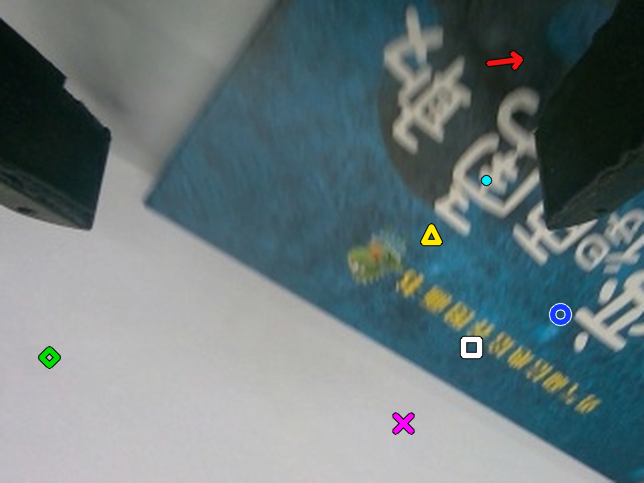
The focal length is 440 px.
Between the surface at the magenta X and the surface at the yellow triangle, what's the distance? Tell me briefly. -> I'd say 9.6 cm.
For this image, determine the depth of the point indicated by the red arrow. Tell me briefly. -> Estimated at 8.7 cm.
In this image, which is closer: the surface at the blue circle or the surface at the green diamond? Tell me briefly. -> The surface at the blue circle, by the look of it.
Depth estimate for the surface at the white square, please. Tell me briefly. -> Around 13.6 cm.
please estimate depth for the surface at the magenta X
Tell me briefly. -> The depth is 17.1 cm.
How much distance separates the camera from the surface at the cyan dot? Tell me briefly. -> Roughly 9.9 cm.
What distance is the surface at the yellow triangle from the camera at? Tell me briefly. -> Depth: 11.0 cm.
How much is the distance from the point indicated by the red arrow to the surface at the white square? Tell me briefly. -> Roughly 8.7 cm.
